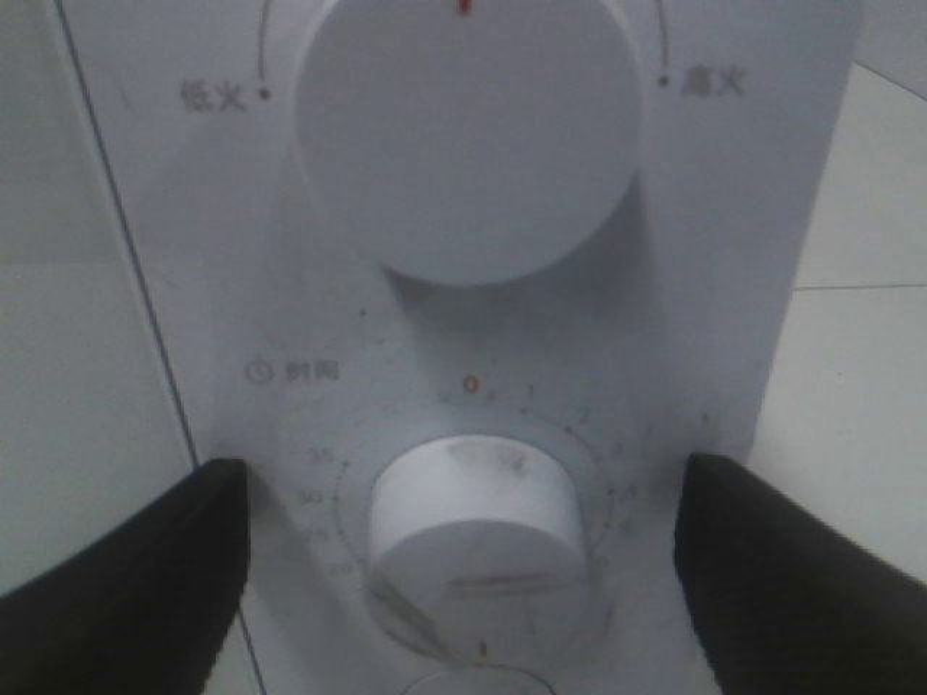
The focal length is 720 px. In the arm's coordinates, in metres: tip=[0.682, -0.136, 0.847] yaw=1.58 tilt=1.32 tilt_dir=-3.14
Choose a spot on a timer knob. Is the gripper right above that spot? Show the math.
Timer knob: pixel (475, 524)
Spot straight below the gripper: (464, 506)
Error right in the picture ≈ 0.001 m
Error up in the picture ≈ -0.006 m
Picture right, in the arm's axes = (cos(yaw), sin(yaw)) = (cos(1.58), sin(1.58)) = (-0.009, 1.000)
Picture up, in the arm's axes = (-sin(yaw), cos(yaw)) = (-1.000, -0.009)
Move = error right · picture right + error up · picture up = 0.001 · (-0.009, 1.000) + (-0.006) · (-1.000, -0.009) = (0.006, 0.001) m
Target = tip + move = (0.682, -0.136) + (0.006, 0.001) = (0.688, -0.135) m
Length of the move = √(0.006² + 0.001²) = 0.006 m
Lined up (within 0.02 m)? 0.006 < 0.02, so yes
